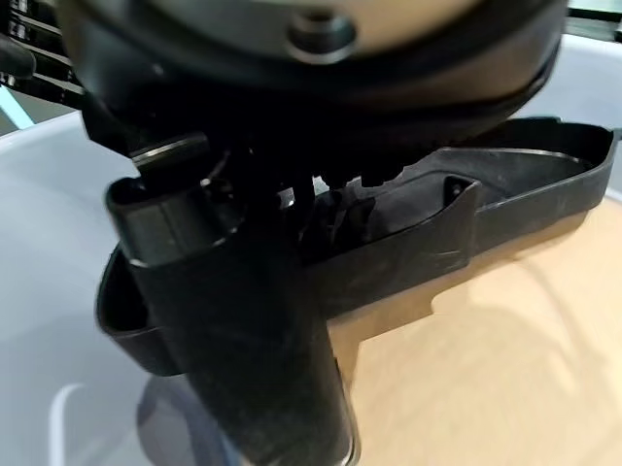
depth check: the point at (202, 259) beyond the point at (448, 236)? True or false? false
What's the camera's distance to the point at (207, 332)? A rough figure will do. 7 centimeters
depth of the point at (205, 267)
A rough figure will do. 6 centimeters
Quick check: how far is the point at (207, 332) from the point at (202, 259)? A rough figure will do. 2 centimeters
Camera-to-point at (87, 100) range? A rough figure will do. 9 centimeters
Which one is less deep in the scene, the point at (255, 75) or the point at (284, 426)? the point at (255, 75)
